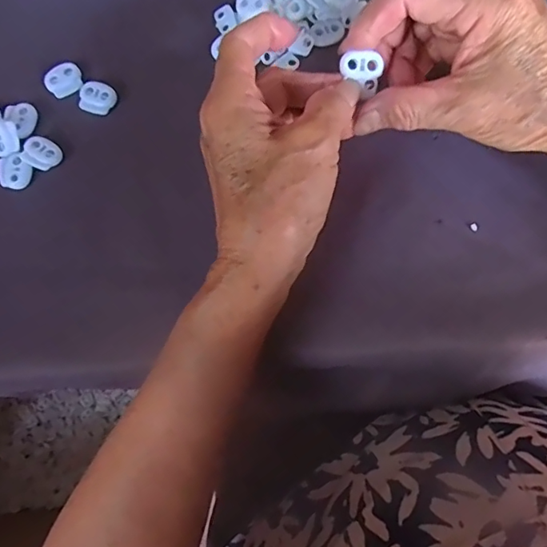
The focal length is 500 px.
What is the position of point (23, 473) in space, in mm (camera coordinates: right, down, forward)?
(-375, 300, 754)

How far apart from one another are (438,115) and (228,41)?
0.109m

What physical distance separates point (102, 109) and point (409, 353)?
23.3 centimetres

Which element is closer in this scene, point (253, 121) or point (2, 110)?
point (253, 121)

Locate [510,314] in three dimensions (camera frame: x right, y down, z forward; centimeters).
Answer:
(13.4, 2.3, 28.4)

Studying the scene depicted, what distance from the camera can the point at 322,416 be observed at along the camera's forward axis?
332 mm

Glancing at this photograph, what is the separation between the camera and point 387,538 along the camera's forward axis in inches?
10.26

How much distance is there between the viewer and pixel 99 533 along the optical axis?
0.223 m

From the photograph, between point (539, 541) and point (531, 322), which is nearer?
point (539, 541)

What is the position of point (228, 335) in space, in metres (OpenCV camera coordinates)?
(-0.020, 0.028, 0.223)

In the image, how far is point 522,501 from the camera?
0.249 m

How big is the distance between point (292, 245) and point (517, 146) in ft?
0.418

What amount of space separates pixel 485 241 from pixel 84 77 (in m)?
0.262

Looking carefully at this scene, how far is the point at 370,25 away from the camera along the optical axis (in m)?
0.242

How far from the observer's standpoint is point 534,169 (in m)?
0.292

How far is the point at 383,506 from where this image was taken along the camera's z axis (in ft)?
0.896

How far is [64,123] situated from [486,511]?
1.047ft

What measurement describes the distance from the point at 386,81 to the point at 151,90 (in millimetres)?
146

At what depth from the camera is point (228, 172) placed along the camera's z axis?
8.94 inches

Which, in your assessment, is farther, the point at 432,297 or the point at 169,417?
the point at 432,297

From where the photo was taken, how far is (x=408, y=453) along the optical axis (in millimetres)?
297
